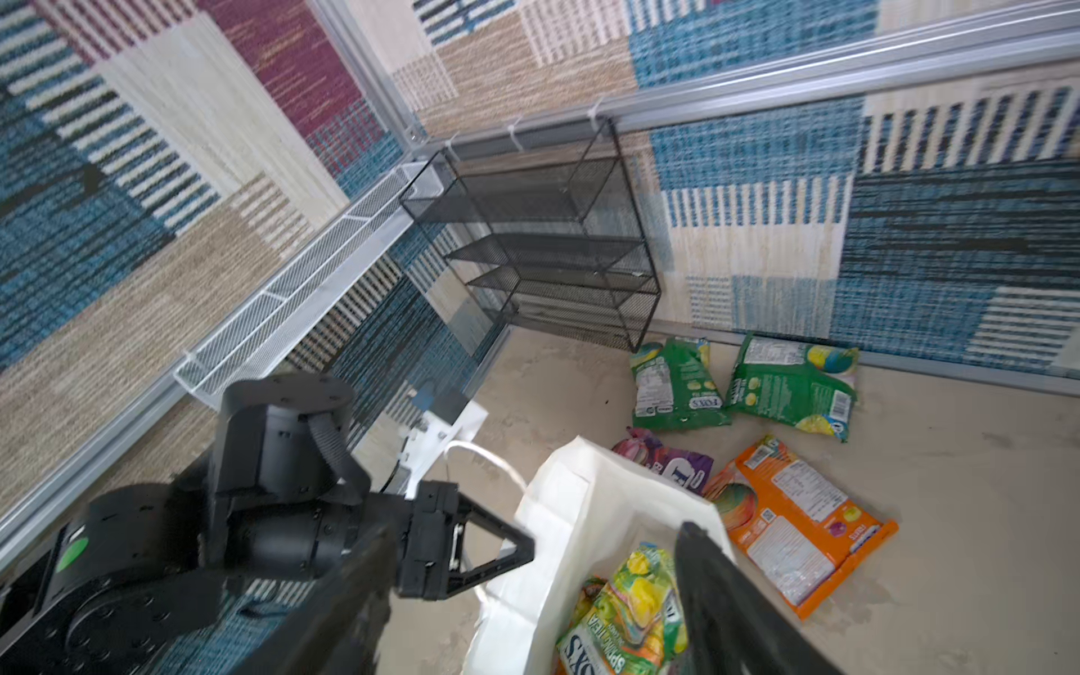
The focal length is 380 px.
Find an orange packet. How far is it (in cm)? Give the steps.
Location: (808, 535)
Opposite edges: (749, 557), (828, 481)
Size in pixels = √((828 - 749)² + (557 - 481)²) = 110 px
True size ≈ 12.4 cm
Distance from the camera = focal length · true size / size in pixels = 380 · 12.4 / 110 = 42.8 cm
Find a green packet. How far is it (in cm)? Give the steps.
Location: (793, 381)
Opposite edges: (785, 423), (805, 343)
Size in pixels = √((805 - 785)² + (423 - 343)²) = 82 px
True size ≈ 11.7 cm
Distance from the camera = focal length · true size / size in pixels = 380 · 11.7 / 82 = 54.2 cm
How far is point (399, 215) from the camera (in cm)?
61.9
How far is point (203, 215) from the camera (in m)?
0.498
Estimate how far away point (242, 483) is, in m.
0.213
